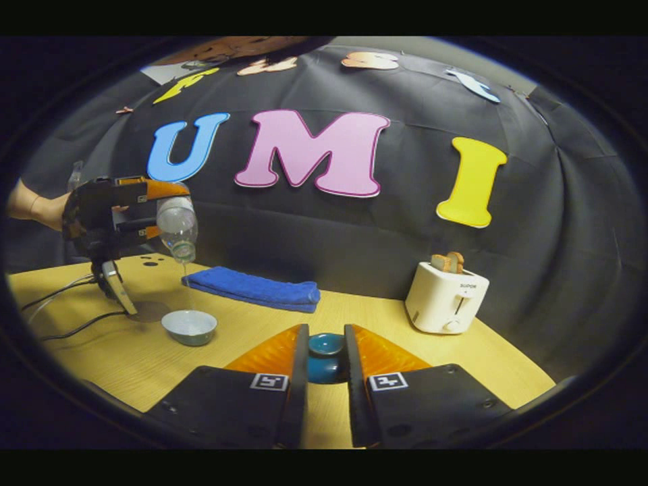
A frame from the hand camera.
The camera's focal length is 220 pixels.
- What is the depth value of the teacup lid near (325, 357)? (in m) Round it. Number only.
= 0.11
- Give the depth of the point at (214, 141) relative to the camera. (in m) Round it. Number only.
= 0.55
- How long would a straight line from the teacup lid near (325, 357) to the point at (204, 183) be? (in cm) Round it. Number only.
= 66
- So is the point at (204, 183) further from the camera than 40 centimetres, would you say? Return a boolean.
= True
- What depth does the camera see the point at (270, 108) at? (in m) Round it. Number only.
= 0.53
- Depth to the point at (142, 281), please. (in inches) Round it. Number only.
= 16
